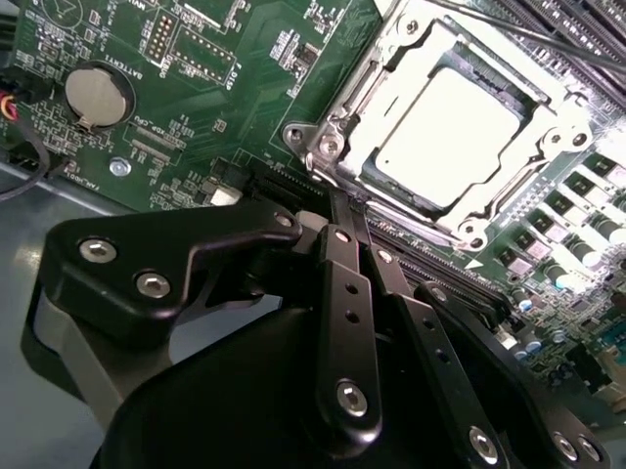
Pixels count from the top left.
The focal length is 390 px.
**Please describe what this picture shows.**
A black robotic hand with several jointed fingers is positioned over a green computer motherboard that has a processor in a metal socket frame and a round coin battery.

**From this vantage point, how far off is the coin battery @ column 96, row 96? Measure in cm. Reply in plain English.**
It's 13.1cm away.

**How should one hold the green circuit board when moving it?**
By its edges, avoiding the components.

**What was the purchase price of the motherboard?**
The photo cannot tell that.

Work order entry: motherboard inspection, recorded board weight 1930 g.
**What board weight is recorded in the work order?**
1930 g.

